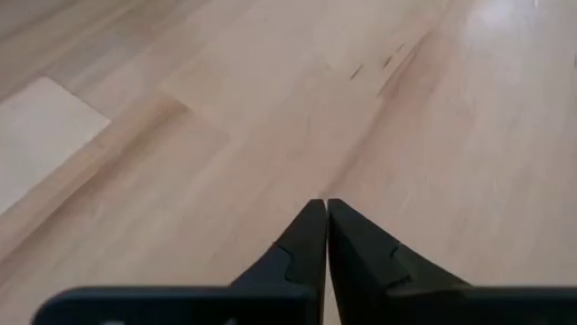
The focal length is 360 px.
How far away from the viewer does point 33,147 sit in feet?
0.487

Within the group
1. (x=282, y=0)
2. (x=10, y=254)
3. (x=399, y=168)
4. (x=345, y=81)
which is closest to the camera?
(x=10, y=254)

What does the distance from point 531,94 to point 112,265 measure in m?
0.230

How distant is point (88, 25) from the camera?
18.4 centimetres

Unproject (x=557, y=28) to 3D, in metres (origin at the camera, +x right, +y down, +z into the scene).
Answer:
(0.185, -0.092, 0.238)

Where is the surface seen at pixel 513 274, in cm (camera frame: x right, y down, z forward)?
(9.5, 4.7, 14.9)

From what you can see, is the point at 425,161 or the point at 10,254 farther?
the point at 425,161

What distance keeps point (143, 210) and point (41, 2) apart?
5.26 inches

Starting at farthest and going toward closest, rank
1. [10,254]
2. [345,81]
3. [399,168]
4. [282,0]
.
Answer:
[282,0], [345,81], [399,168], [10,254]

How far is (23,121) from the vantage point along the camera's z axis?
0.503 feet

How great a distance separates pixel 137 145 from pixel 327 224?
103mm

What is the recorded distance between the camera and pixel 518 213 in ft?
0.536

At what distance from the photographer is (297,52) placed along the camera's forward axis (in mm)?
194

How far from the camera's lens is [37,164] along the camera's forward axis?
14.5 centimetres

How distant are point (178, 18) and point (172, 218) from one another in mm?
115

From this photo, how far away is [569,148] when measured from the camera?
0.187m

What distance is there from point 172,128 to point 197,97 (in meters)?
0.020

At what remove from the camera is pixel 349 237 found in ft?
0.256

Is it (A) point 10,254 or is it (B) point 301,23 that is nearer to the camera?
(A) point 10,254

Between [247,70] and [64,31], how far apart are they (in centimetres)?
9.3

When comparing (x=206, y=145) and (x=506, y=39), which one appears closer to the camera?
(x=206, y=145)

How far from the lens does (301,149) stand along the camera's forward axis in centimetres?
16.5

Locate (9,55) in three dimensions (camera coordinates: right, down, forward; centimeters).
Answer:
(-13.1, -5.0, 16.8)
